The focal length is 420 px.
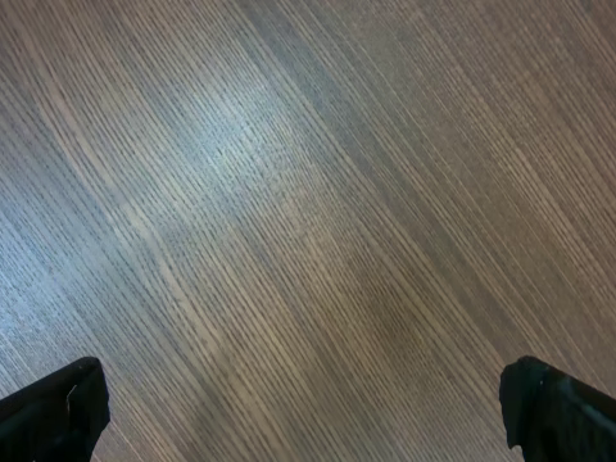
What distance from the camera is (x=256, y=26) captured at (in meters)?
0.205

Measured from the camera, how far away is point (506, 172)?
0.210m

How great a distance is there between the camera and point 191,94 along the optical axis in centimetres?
20.3

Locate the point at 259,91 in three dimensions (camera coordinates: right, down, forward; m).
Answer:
(-0.024, -0.068, 0.205)

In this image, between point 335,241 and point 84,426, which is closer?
point 84,426

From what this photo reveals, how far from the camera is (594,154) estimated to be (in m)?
0.212

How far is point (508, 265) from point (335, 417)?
116mm

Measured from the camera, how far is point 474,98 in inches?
8.25

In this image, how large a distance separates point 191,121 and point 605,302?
229 millimetres

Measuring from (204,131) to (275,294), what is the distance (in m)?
0.086

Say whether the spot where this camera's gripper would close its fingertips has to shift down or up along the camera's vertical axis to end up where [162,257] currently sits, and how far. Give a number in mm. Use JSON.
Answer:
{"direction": "up", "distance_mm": 21}

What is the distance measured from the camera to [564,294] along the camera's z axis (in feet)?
0.691

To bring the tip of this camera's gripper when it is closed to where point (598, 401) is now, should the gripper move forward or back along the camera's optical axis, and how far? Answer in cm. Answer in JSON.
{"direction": "back", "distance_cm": 2.5}

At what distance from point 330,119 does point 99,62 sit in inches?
4.53

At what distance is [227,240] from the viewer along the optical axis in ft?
0.667

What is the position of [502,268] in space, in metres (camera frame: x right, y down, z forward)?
(0.099, 0.019, 0.209)

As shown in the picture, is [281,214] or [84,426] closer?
[84,426]

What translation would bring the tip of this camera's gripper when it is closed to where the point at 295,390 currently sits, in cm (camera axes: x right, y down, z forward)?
(-0.6, 4.5, 10.9)

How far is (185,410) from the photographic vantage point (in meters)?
0.202

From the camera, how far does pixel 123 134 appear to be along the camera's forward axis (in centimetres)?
20.2

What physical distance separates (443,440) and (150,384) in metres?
0.148

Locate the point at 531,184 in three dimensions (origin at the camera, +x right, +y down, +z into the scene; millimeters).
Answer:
(114, -24, 210)

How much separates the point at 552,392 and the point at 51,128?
22.3 centimetres

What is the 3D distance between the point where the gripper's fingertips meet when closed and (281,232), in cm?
11.5

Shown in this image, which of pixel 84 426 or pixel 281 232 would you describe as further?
pixel 281 232
